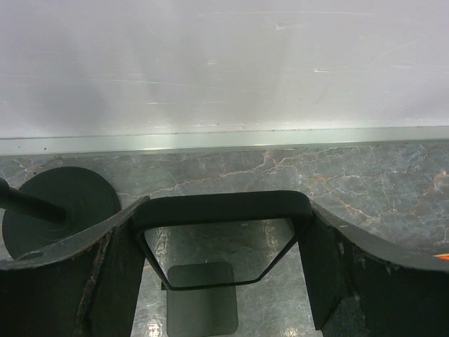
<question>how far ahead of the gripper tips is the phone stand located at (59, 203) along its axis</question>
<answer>7.2 cm</answer>
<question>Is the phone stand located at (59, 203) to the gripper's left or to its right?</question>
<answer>left</answer>
